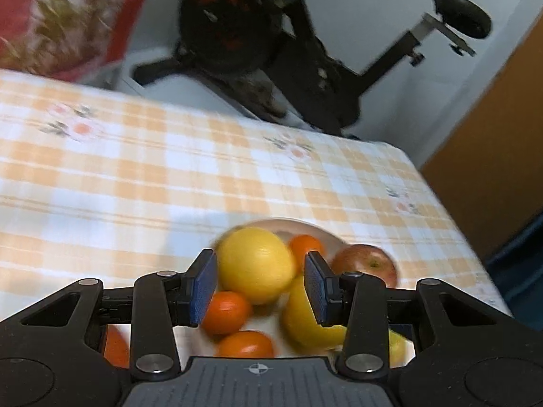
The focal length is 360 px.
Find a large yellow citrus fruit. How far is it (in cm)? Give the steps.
Location: (254, 260)
Opposite edges: (219, 244), (289, 283)
Apparent span = √((289 - 219)² + (283 - 244)²) = 80 px
Real span ≈ 5.8 cm
Depth = focal length × real span / apparent span = 360 × 5.8 / 80 = 26.1 cm
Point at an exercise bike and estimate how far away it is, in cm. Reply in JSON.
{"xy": [236, 5], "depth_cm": 119.4}
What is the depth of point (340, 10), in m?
1.290
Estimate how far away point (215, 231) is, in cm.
31.3
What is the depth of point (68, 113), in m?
0.336
